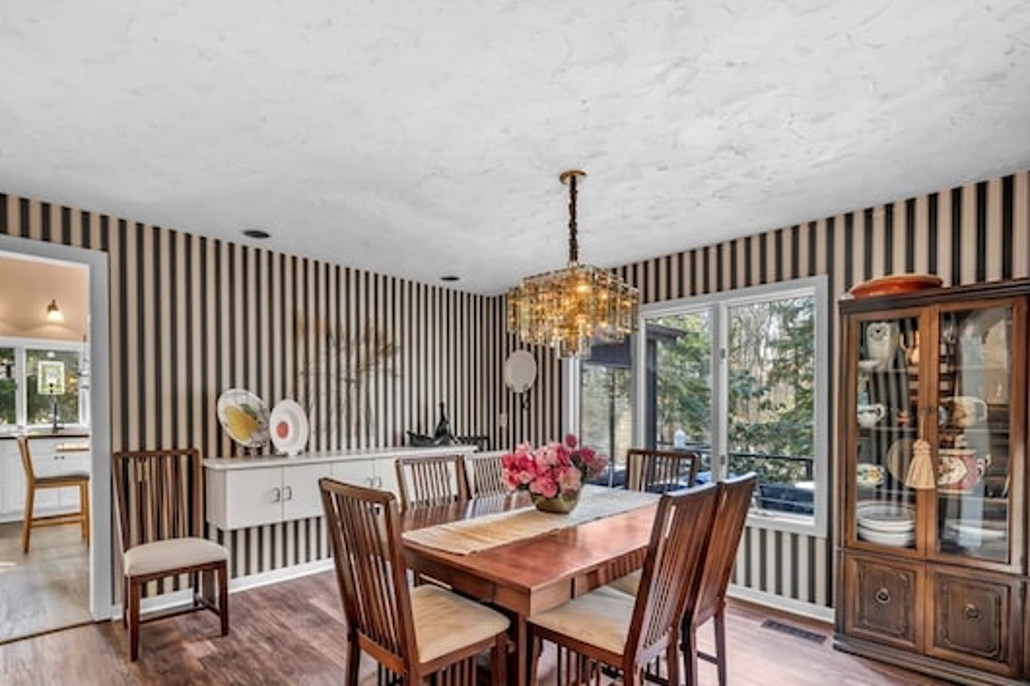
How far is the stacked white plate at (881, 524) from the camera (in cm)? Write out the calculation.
Endpoints: (856, 524), (914, 524)
Actual size ≈ 31.1 cm
Apparent size = 914 − 856 = 58 px
Focal length ≈ 530 px
Depth = focal length × actual size / apparent size = 530 × 31.1 / 58 = 284.2 cm
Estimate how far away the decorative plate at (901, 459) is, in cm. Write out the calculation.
Endpoints: (912, 439), (900, 484)
Actual size ≈ 24.8 cm
Apparent size = √((912 − 900)² + (484 − 439)²) = 47 px
Depth = focal length × actual size / apparent size = 530 × 24.8 / 47 = 279.7 cm
